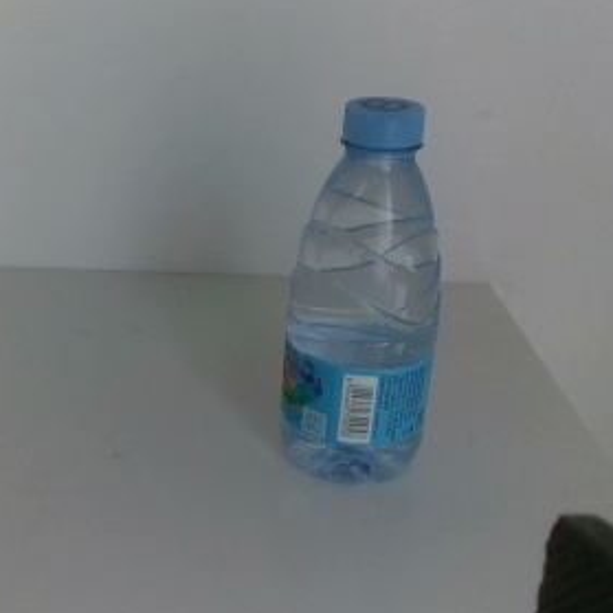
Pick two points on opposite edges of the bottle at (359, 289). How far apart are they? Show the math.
Real size ≈ 6.2 cm
Opposite edges: (293, 281), (439, 299)
Apparent size = √((439 - 293)² + (299 - 281)²) = 147 px
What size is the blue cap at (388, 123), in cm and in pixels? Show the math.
Real size ≈ 3.1 cm
Opposite edges: (343, 119), (422, 127)
Apparent size = √((422 - 343)² + (127 - 119)²) = 79 px
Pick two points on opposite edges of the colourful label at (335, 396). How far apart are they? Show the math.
Real size ≈ 6.2 cm
Opposite edges: (282, 390), (424, 408)
Apparent size = √((424 - 282)² + (408 - 390)²) = 143 px
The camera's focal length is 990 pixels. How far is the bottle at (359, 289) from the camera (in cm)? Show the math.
Depth = focal length · real size / apparent size = 990 · 6.2 / 147 = 41.8 cm
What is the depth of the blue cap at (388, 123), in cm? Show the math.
Depth = focal length · real size / apparent size = 990 · 3.1 / 79 = 38.8 cm
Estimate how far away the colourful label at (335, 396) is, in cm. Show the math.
Depth = focal length · real size / apparent size = 990 · 6.2 / 143 = 42.9 cm
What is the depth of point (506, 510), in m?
0.443
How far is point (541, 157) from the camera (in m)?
0.629
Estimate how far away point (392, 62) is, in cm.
60.1
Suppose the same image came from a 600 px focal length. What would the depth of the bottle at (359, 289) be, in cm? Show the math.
Depth = focal length · real size / apparent size = 600 · 6.2 / 147 = 25.3 cm
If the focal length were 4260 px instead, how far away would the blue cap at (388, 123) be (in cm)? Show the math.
Depth = focal length · real size / apparent size = 4260 · 3.1 / 79 = 167.2 cm
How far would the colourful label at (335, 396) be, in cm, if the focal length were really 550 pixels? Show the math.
Depth = focal length · real size / apparent size = 550 · 6.2 / 143 = 23.8 cm
